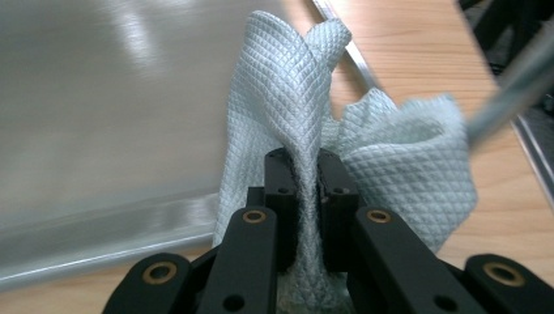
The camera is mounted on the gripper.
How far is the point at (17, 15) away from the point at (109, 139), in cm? roughly 14.5 cm
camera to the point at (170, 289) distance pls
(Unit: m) roughly 0.052 m
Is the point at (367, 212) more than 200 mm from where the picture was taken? no
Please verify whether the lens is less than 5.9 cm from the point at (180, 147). no
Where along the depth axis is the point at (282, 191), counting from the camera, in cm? roughly 7.9 cm
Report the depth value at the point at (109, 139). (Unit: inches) roughly 5.6 in
